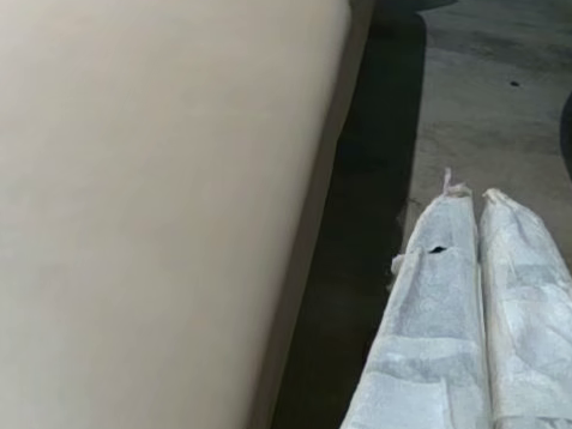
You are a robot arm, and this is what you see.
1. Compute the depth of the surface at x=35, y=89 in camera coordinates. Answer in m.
0.609 metres
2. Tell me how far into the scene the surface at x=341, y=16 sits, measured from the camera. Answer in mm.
801 millimetres
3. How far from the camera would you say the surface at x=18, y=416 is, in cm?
37.8 centimetres
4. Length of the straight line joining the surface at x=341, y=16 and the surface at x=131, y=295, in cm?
45.4 centimetres
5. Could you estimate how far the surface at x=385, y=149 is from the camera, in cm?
138.9 centimetres
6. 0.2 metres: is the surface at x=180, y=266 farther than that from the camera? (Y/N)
Y
